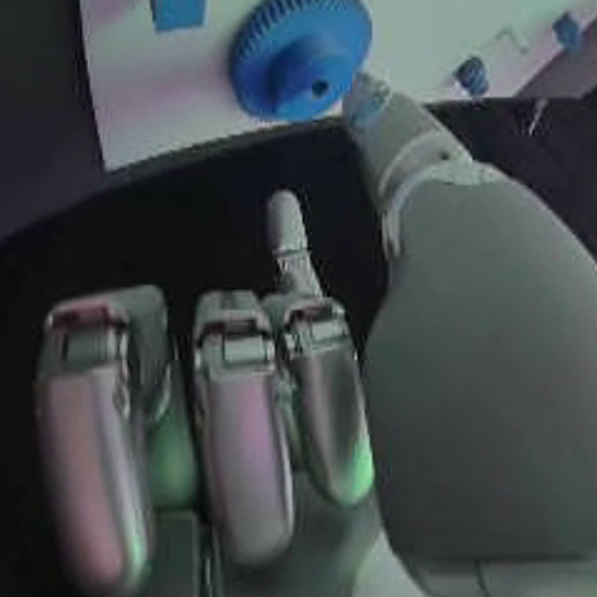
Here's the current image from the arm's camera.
Tell me: the spot at 535,166 or the toothed blue gear located at 303,58, which is nearer the camera?
toothed blue gear located at 303,58
Say how far the spot at 186,21 is from the toothed blue gear located at 303,58. (Unit: inches) A rough figure will do.
2
depth check: the spot at 558,151 vs the spot at 183,96, which is farther
spot at 558,151
